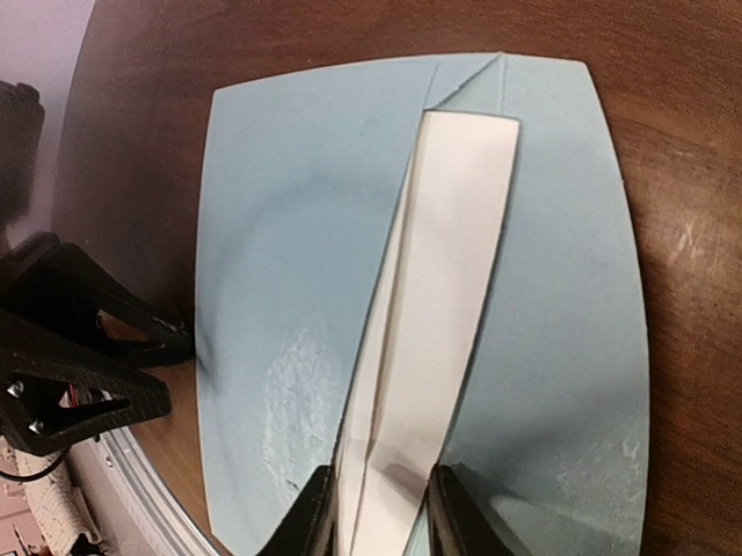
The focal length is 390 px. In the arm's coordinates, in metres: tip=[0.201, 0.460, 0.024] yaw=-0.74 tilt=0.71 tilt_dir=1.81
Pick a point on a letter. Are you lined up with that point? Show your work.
Letter: at (446, 278)
Where the gripper would land if lowered vertically: (395, 476)
Gap right in the image ~ 0.014 m
Gap up in the image ~ 0.054 m
Image right, in the arm's axes = (cos(yaw), sin(yaw)) = (cos(-0.74), sin(-0.74)) = (0.738, -0.674)
Image up, in the arm's axes = (-sin(yaw), cos(yaw)) = (0.674, 0.738)
Move = gap right * image right + gap up * image up = 0.014 * (0.738, -0.674) + 0.054 * (0.674, 0.738) = (0.047, 0.030) m
Goal = tip + move = (0.201, 0.460) + (0.047, 0.030) = (0.248, 0.490) m
Distance to move = sqrt(0.047**2 + 0.030**2) = 0.056 m
Lined up (within 0.02 m)? 0.056 >= 0.02, so no
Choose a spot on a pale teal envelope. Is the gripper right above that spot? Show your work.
Pale teal envelope: at (273, 232)
Where the gripper would land if lowered vertically: (395, 476)
Gap right in the image ~ -0.044 m
Gap up in the image ~ 0.067 m
Image right, in the arm's axes = (cos(yaw), sin(yaw)) = (cos(-0.74), sin(-0.74)) = (0.738, -0.674)
Image up, in the arm's axes = (-sin(yaw), cos(yaw)) = (0.674, 0.738)
Move = gap right * image right + gap up * image up = -0.044 * (0.738, -0.674) + 0.067 * (0.674, 0.738) = (0.013, 0.079) m
Goal = tip + move = (0.201, 0.460) + (0.013, 0.079) = (0.214, 0.539) m
Distance to move = sqrt(0.013**2 + 0.079**2) = 0.080 m
Lined up (within 0.02 m)? 0.080 >= 0.02, so no
